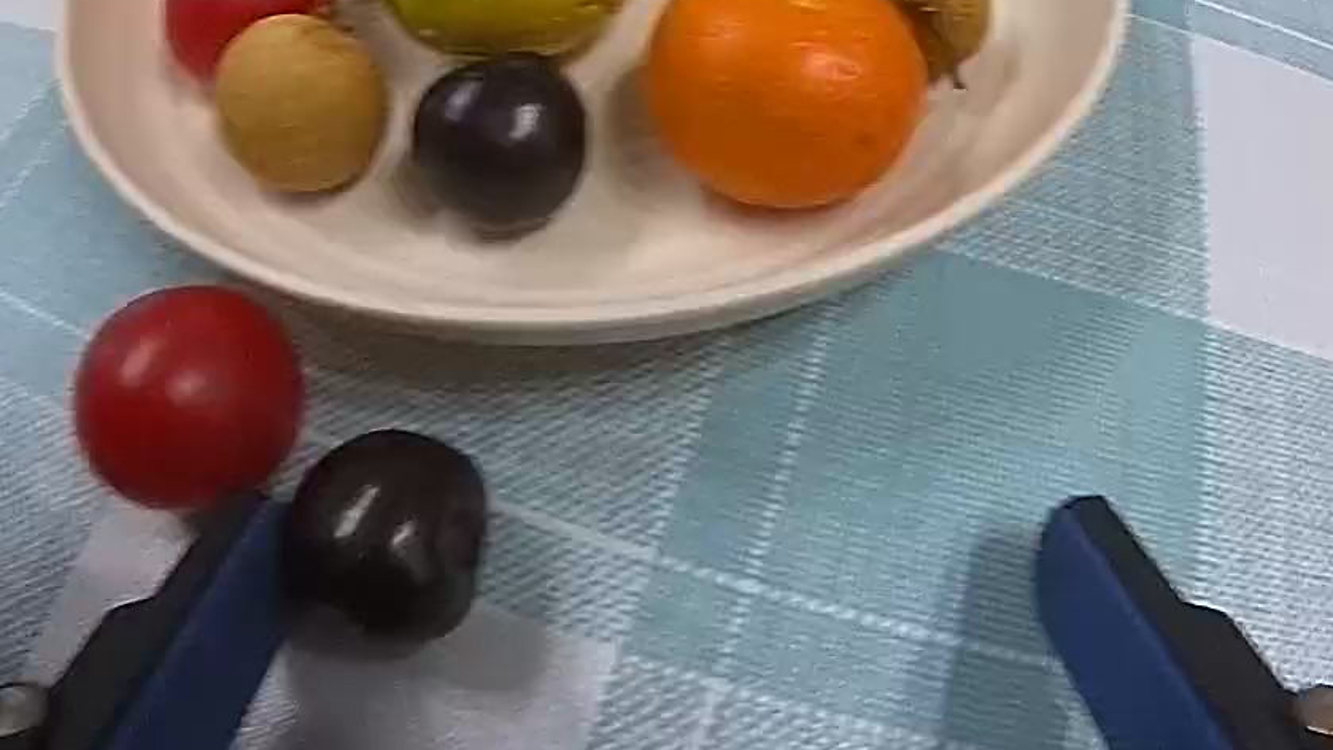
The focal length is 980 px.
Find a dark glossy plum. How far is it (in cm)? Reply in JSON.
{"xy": [390, 534], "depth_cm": 10.6}
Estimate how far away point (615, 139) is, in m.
0.166
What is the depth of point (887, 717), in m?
0.111
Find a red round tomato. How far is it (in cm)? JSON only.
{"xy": [191, 394], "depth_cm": 10.9}
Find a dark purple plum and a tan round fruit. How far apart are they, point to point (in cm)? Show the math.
Dark purple plum: at (501, 145), depth ≈ 13.8 cm
Tan round fruit: at (302, 105), depth ≈ 14.1 cm
Offset across the image ≈ 3.3 cm
Depth offset = 14.1 − 13.8 = 0.3 cm
Straight-line distance = √(offset across the image² + depth offset²) = √(3.3² + 0.3²) = 3.3 cm
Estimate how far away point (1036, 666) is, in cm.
11.4
